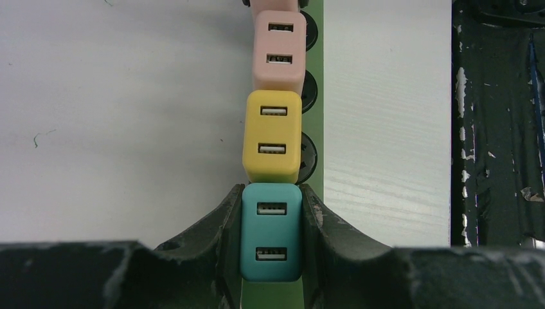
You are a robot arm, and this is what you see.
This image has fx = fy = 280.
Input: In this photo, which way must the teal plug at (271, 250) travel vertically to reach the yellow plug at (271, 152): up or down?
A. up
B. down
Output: A
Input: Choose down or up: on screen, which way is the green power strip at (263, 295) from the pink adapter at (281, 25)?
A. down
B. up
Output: A
